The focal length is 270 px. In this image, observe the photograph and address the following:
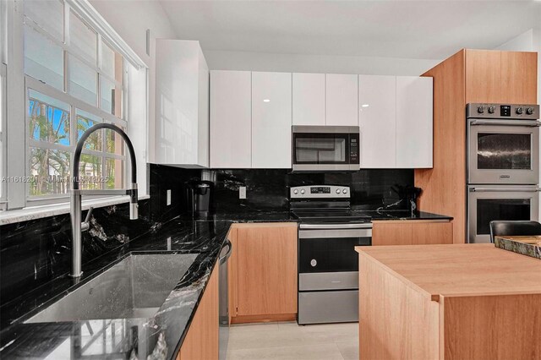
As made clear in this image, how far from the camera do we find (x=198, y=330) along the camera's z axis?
34.0 inches

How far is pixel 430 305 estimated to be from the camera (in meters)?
1.02

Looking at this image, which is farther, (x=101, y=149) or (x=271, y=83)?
(x=271, y=83)

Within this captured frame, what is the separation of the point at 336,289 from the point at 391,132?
5.28ft

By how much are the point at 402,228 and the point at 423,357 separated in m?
1.54

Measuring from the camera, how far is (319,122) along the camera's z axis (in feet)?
8.70

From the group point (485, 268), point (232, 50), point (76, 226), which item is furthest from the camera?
point (232, 50)

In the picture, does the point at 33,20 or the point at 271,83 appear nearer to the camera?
the point at 33,20

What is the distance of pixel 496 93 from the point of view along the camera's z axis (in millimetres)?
2340

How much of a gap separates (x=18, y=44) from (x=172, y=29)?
188 cm

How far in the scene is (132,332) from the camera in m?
0.62

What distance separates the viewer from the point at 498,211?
7.71 feet

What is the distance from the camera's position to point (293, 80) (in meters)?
2.61

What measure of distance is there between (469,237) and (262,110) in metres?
2.14

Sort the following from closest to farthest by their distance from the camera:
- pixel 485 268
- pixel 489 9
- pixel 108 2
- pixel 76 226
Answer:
pixel 76 226, pixel 485 268, pixel 108 2, pixel 489 9

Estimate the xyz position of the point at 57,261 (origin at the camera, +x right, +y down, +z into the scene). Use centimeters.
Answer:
(-79, 30, 101)

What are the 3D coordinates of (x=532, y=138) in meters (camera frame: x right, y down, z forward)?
(2.26, -0.36, 2.35)

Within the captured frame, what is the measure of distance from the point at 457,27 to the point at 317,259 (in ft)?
8.34

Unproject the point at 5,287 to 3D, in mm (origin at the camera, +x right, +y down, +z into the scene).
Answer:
(-762, 310, 782)

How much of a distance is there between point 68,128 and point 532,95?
11.3 feet

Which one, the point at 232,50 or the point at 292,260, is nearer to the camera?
the point at 292,260

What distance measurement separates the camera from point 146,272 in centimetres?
131

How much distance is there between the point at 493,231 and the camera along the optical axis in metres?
1.84
